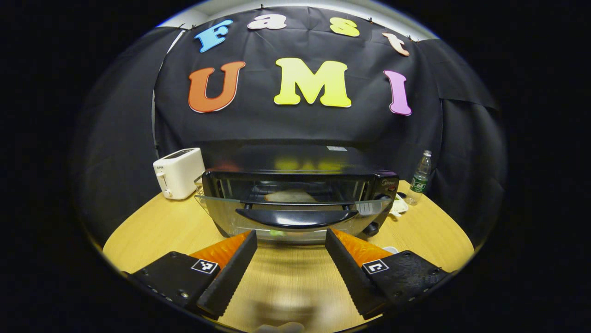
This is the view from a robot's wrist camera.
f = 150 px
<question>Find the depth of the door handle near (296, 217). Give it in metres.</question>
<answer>0.145 m</answer>
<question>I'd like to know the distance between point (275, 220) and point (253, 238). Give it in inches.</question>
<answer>1.3 in</answer>
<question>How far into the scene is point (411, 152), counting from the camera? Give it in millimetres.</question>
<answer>590 mm</answer>
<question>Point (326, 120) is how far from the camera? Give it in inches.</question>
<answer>21.5 in</answer>
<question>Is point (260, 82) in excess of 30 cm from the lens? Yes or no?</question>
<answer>yes</answer>
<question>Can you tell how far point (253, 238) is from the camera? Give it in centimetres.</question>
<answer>13.1 cm</answer>
